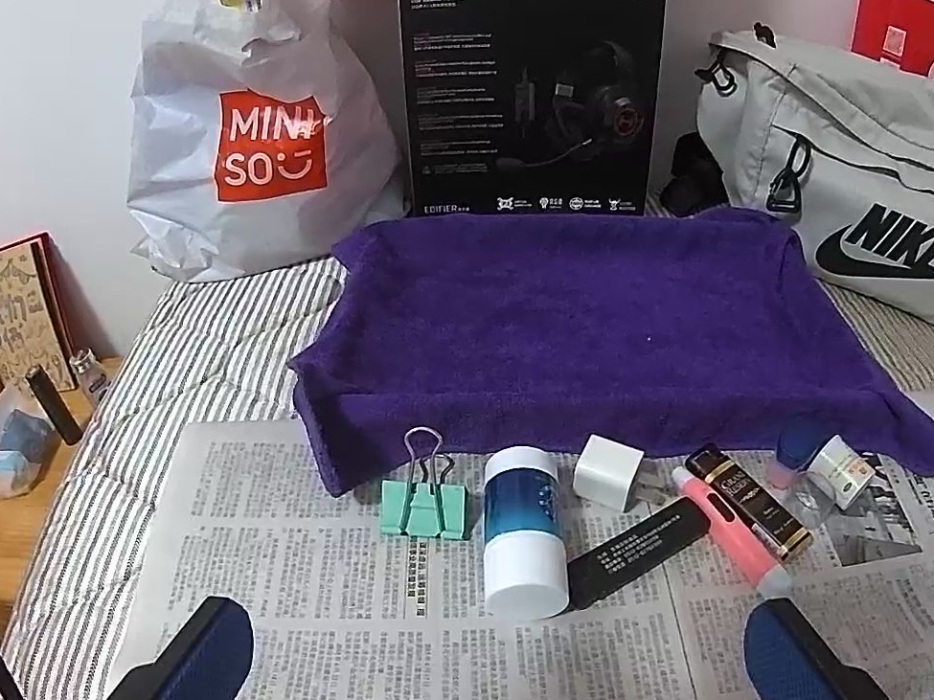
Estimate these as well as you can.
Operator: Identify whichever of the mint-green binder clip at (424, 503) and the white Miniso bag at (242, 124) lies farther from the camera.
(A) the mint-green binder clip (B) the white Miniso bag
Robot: B
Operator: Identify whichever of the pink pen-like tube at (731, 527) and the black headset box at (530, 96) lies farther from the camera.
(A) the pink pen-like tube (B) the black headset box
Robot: B
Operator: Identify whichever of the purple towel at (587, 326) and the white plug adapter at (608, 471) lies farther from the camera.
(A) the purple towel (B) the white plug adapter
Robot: A
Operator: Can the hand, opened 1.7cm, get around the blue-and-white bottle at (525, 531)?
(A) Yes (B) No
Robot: B
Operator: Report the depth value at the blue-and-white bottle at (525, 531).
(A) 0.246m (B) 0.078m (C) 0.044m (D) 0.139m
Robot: A
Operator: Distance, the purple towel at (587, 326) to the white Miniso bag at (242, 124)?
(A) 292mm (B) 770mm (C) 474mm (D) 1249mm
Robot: A
